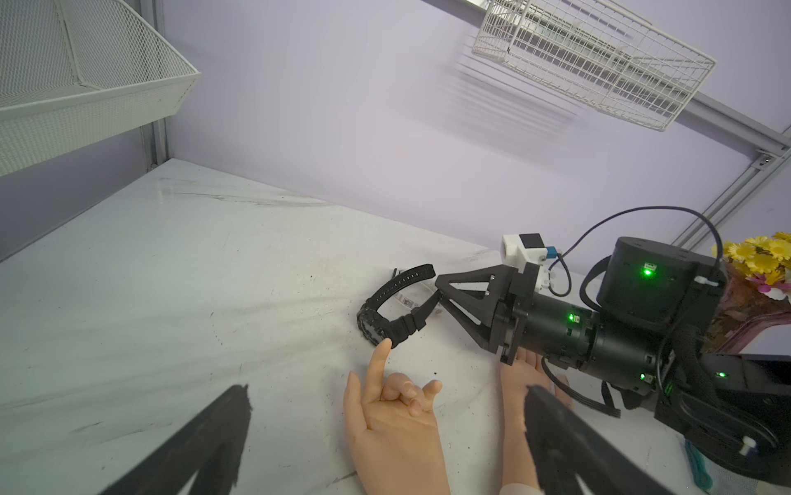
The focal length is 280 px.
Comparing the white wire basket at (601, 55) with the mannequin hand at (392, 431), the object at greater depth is the white wire basket.
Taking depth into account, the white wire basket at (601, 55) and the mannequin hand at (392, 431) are 608 mm apart.
